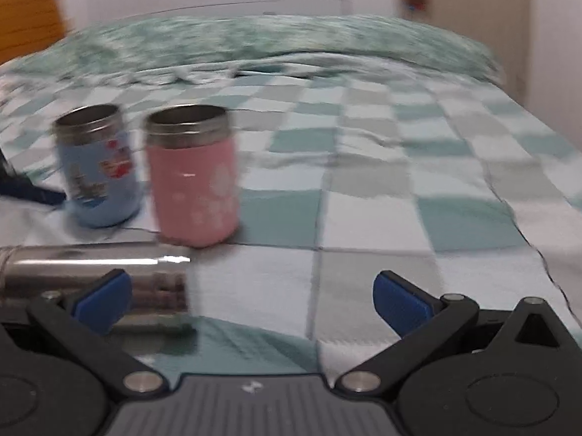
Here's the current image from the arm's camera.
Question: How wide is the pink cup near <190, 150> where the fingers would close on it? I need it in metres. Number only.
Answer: 0.074

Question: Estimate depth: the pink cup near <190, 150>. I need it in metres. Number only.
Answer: 0.286

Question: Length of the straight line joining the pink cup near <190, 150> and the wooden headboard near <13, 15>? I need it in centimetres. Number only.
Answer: 196.8

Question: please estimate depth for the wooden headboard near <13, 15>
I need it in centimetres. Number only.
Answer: 153.4

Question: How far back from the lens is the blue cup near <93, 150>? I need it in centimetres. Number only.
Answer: 32.9

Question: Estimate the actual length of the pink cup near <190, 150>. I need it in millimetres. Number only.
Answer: 134

